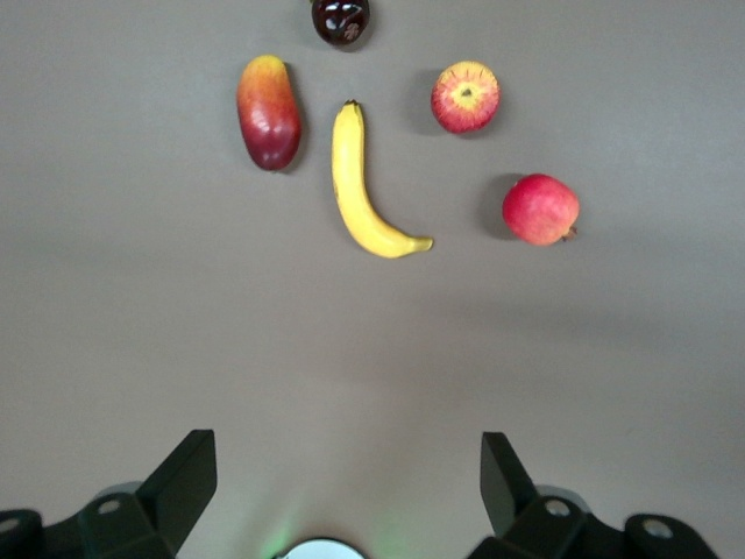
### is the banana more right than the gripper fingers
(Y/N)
Y

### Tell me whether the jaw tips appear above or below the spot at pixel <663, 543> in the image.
Above

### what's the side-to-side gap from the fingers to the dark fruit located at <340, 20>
Left: 2.7 centimetres

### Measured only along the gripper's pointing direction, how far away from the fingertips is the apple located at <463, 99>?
Roughly 30.9 centimetres

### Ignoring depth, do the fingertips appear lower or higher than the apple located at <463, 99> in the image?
Lower

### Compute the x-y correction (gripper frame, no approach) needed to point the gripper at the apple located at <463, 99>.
Right: 9.8 centimetres, up: 22.2 centimetres

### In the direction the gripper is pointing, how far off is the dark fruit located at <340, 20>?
Roughly 32.2 centimetres

